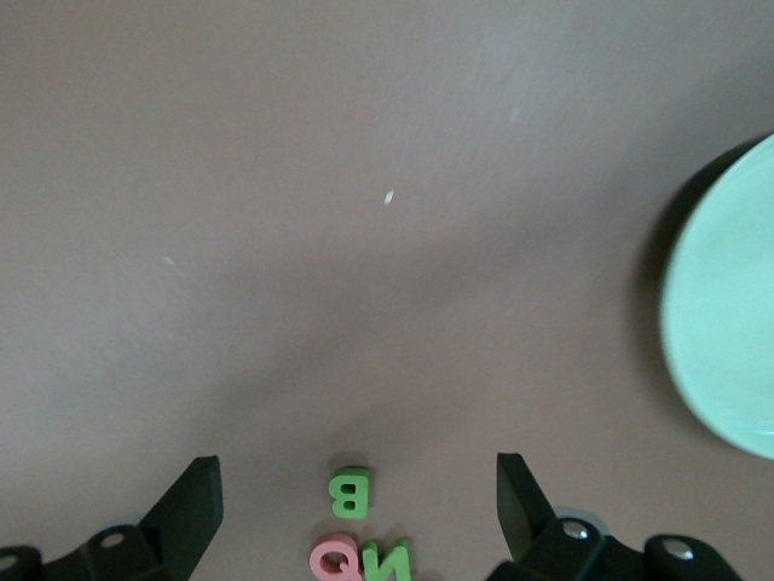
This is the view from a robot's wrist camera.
Were the photo reflected across its vertical midline, where would the pale green plate at (718, 281) end up, right or left?
left
If you had to point to where the pale green plate at (718, 281) is, would you point left or right of centre?
right
